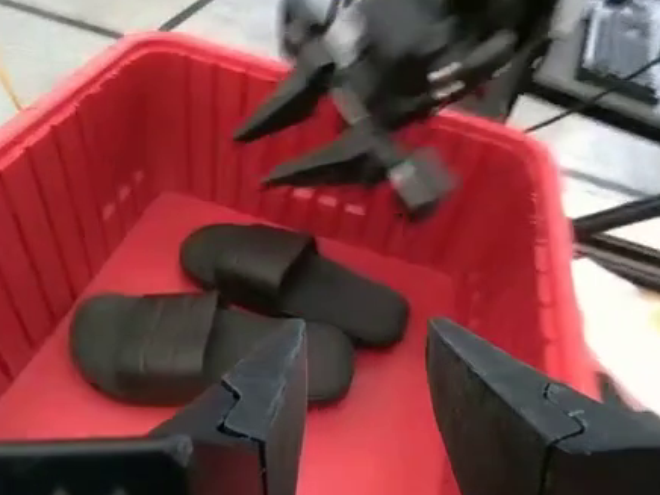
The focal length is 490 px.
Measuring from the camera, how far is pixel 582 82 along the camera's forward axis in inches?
37.79

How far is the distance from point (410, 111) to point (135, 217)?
0.378 metres

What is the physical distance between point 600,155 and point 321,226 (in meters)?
2.619

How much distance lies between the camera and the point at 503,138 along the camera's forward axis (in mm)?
485

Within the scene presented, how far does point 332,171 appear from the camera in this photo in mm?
328

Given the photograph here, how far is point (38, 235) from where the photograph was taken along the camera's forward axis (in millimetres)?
404

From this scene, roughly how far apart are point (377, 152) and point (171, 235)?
0.346m

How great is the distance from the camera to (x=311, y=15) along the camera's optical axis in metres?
0.338

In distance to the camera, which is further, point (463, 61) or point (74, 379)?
point (74, 379)

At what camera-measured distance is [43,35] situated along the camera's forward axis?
2439 mm

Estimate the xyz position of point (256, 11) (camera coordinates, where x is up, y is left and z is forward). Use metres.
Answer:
(1.481, 0.460, 3.056)

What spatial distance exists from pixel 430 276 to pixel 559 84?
59.1 cm

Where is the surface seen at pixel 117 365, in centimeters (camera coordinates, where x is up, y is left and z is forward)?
(-10.0, 18.1, 41.2)

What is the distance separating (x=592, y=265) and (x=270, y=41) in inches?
102.38

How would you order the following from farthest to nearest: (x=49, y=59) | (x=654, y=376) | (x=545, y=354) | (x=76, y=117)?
1. (x=49, y=59)
2. (x=654, y=376)
3. (x=76, y=117)
4. (x=545, y=354)

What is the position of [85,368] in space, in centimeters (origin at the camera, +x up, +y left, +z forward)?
(-10.7, 21.6, 42.7)

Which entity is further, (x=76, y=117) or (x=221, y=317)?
(x=221, y=317)

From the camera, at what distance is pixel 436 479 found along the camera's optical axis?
1.433 ft

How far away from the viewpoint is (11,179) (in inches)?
13.96

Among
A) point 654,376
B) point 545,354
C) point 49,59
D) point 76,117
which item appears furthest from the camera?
point 49,59

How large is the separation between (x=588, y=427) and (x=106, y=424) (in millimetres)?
441

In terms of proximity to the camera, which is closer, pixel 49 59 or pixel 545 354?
pixel 545 354

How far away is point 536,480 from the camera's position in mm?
63
